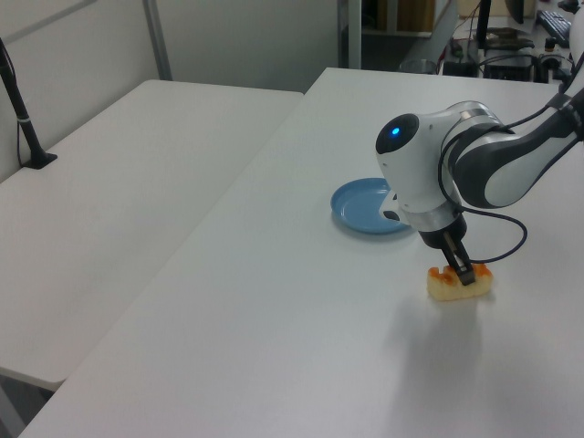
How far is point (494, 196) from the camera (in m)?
0.71
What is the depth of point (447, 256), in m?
0.93
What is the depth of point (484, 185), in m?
0.71
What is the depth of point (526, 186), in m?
0.71
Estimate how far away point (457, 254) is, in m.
0.90
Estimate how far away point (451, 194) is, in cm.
82.8
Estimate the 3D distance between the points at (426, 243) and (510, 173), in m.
0.24
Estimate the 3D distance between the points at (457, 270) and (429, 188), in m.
0.17
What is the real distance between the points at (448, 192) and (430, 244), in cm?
11.0
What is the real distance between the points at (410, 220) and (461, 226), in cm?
8.5
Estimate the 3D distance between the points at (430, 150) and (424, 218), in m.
0.12
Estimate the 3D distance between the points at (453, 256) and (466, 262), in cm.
4.7
